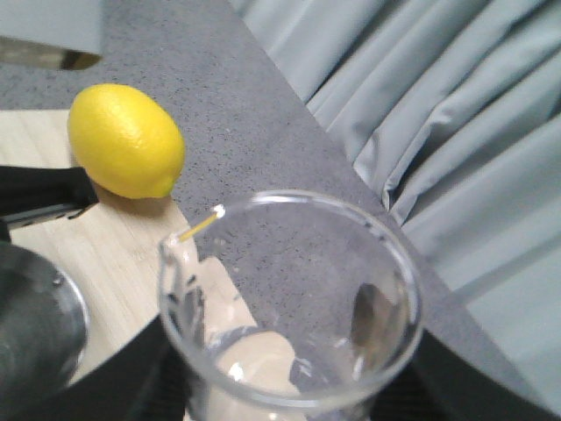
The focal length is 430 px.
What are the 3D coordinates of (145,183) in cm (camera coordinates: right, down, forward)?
(-8.9, -1.1, 27.6)

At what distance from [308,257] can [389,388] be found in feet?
0.109

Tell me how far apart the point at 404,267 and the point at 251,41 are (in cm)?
63.9

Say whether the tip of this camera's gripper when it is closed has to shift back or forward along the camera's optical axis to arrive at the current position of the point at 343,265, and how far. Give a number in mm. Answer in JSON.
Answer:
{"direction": "back", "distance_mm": 17}

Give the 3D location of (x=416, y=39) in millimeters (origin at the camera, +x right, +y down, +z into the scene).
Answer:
(158, -193, 515)

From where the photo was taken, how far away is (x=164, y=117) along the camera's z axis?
28.5 centimetres

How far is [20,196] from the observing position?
0.563 feet

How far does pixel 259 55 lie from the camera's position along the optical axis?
653 mm

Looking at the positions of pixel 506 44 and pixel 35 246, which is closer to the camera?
pixel 35 246

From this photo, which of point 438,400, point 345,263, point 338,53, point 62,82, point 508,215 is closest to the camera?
point 438,400

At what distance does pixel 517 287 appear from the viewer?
533 millimetres

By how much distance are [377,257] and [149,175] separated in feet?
0.697

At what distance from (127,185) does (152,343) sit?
209 millimetres

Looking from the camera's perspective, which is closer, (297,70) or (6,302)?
(6,302)

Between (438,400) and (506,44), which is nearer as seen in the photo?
(438,400)

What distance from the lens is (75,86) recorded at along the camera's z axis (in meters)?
0.377

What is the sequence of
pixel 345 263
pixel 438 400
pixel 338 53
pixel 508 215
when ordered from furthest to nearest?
pixel 338 53
pixel 508 215
pixel 345 263
pixel 438 400

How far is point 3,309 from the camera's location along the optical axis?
113 millimetres

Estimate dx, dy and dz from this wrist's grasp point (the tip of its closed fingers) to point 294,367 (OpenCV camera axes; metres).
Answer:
(0.002, 0.016, 0.007)

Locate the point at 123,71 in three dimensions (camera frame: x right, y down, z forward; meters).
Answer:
(-0.159, -0.129, 0.429)

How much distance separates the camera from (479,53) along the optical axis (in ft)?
1.545

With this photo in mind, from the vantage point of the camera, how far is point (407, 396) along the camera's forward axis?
7.8cm

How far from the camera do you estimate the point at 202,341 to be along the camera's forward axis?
108mm

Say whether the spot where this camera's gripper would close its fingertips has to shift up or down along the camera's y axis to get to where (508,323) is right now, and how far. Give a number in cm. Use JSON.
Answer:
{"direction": "down", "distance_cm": 11.8}

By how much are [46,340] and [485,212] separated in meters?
0.507

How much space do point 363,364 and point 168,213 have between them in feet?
0.795

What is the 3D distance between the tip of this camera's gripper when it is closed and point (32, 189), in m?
0.124
